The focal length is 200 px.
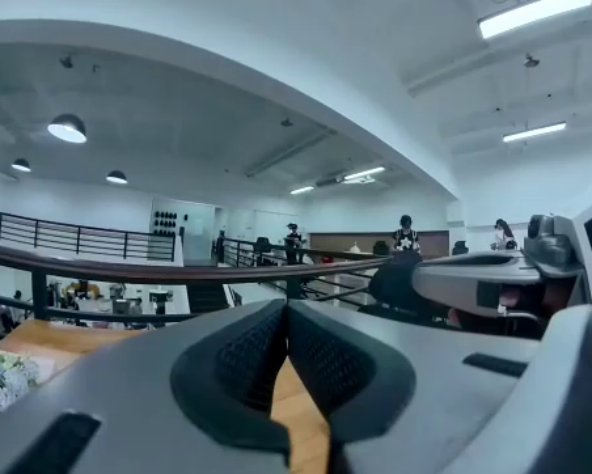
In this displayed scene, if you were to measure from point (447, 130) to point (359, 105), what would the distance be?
3.051 meters

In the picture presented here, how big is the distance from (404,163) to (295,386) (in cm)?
255.0

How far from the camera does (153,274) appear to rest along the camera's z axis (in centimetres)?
73.1

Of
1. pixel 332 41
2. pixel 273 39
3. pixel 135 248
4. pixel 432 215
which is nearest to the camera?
pixel 273 39

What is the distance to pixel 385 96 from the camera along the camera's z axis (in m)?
1.850

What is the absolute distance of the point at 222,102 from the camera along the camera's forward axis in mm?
2872

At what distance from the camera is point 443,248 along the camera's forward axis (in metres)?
4.274

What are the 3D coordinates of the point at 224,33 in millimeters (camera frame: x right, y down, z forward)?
(-414, -1184, 747)

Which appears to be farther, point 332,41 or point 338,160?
point 338,160

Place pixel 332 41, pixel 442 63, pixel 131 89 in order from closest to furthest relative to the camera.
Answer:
pixel 332 41 → pixel 442 63 → pixel 131 89

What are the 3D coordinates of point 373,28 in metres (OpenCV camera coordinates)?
(0.970, -2.371, 1.457)

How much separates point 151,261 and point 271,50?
21.493 feet

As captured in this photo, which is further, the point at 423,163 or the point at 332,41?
the point at 423,163

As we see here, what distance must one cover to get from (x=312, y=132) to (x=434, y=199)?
3.410 m

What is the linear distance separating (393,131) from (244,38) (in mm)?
1760

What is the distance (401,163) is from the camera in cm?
221.0

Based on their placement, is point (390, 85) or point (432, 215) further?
point (432, 215)

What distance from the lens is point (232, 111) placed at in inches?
124.27

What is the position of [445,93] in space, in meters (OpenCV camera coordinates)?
(2.415, -2.129, 2.186)

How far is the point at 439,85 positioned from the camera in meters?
1.942

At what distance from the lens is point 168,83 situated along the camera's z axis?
2.193 meters

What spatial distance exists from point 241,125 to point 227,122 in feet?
1.021

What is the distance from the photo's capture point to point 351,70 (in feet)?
4.837
